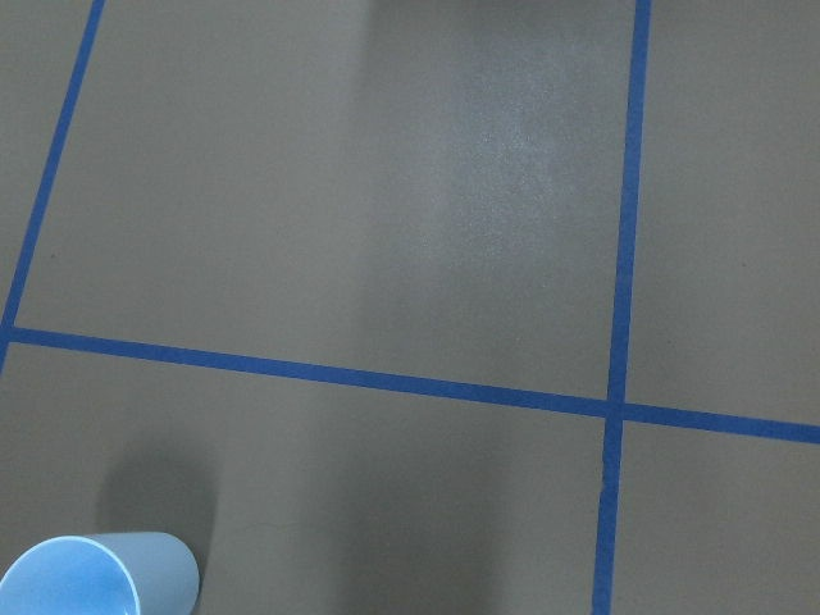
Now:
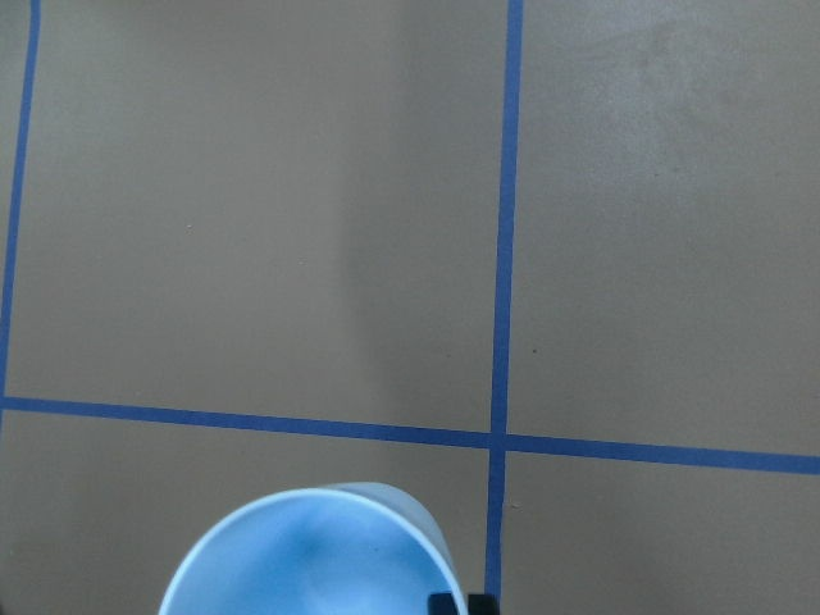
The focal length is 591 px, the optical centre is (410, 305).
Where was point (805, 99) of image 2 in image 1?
[300, 68]
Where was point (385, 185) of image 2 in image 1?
out of view
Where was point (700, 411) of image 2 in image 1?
[170, 315]
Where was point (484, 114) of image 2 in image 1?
[62, 54]
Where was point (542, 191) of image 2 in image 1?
[91, 121]
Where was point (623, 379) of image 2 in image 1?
[117, 284]
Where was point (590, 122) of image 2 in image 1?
[140, 69]
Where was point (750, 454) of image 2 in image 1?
[201, 352]
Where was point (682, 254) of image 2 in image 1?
[185, 182]
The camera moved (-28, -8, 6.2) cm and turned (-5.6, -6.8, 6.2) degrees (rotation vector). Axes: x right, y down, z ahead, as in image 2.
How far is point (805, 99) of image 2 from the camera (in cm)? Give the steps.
Same point in image 1: (300, 68)
Lens distortion: small
Without the rotation = (300, 68) rotated by (5.6, 6.8, -6.2) degrees = (339, 13)
Shift in x = 339 − 805 = -466 px
Pixels from centre = 339 − 410 = -71 px
Depth = (focal length × move right − pixels from centre × move ahead) ÷ shift = (591 × (-28) − (-71) × 6.2) ÷ (-466) = (-16548 − (-440.2)) ÷ (-466) = -16107.8 ÷ (-466) = 34.6 cm
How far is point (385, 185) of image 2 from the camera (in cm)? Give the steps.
Same point in image 1: out of view, so can't triangulate
Depth by eye ≈ 40.4 cm
